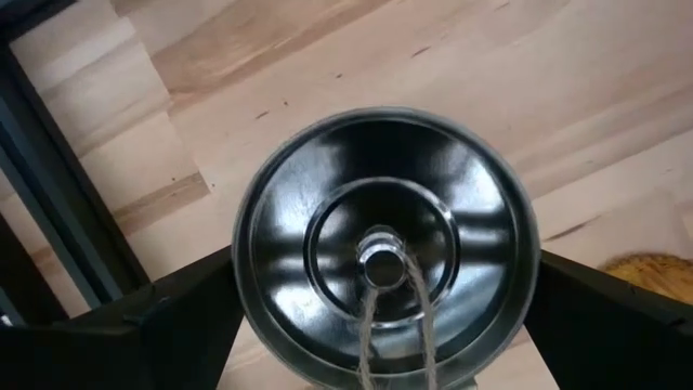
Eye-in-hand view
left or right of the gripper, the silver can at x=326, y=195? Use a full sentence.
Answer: The side of the gripper that the silver can at x=326, y=195 is on is the left.
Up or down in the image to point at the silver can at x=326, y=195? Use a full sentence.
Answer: Per the wrist feed, pointing the jaws at the silver can at x=326, y=195 needs a move up.
